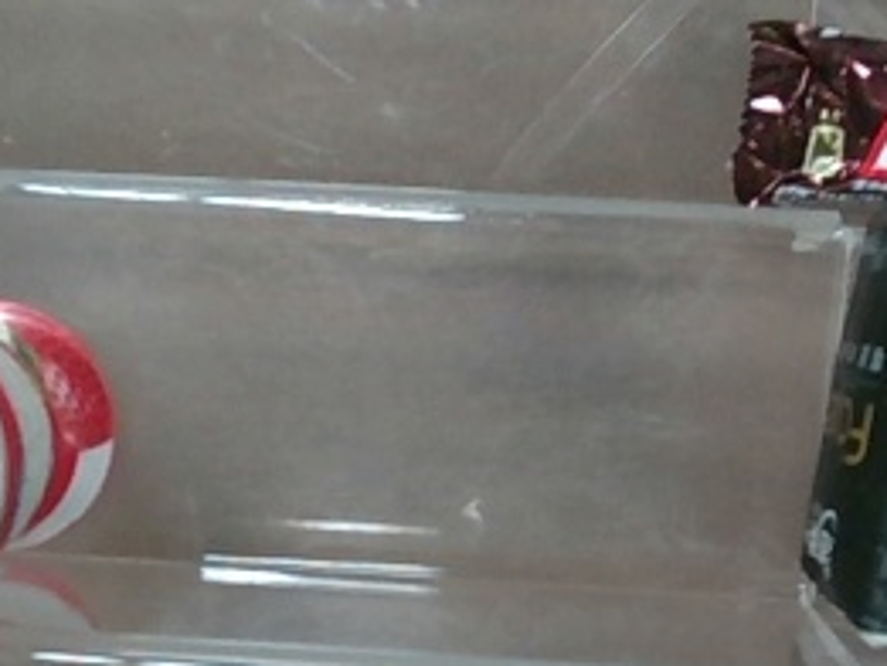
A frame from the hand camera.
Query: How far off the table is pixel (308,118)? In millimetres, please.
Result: Its height is 0 mm.
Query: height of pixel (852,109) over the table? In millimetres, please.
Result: It's 43 mm up.
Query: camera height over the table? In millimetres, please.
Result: The camera is at 355 mm.
